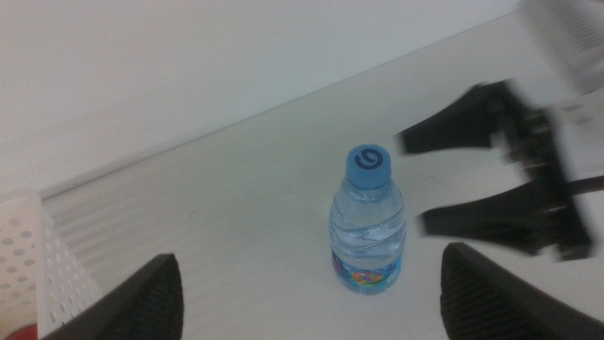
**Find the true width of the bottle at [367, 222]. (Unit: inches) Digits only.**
2.4

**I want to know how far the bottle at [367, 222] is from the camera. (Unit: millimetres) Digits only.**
331

